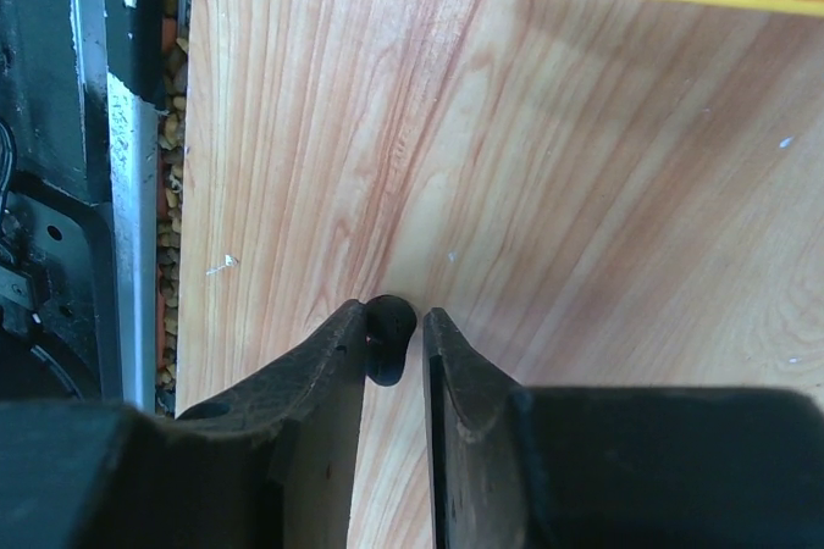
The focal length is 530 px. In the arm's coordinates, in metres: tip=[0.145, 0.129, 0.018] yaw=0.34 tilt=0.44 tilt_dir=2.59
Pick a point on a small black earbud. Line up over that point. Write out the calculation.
Small black earbud: at (390, 336)
Where the gripper would land: (398, 305)
Gap right in the picture ~ -0.002 m
Gap up in the picture ~ -0.010 m
Picture right, in the arm's axes = (cos(yaw), sin(yaw)) = (cos(0.34), sin(0.34)) = (0.943, 0.333)
Picture up, in the arm's axes = (-sin(yaw), cos(yaw)) = (-0.333, 0.943)
Move = gap right * picture right + gap up * picture up = -0.002 * (0.943, 0.333) + (-0.010) * (-0.333, 0.943) = (0.001, -0.010) m
Target = tip + move = (0.145, 0.129) + (0.001, -0.010) = (0.146, 0.119) m
Length of the move = sqrt(0.001**2 + (-0.010)**2) = 0.010 m
Lined up to begin with (within 0.02 m)? 0.010 < 0.02, so yes
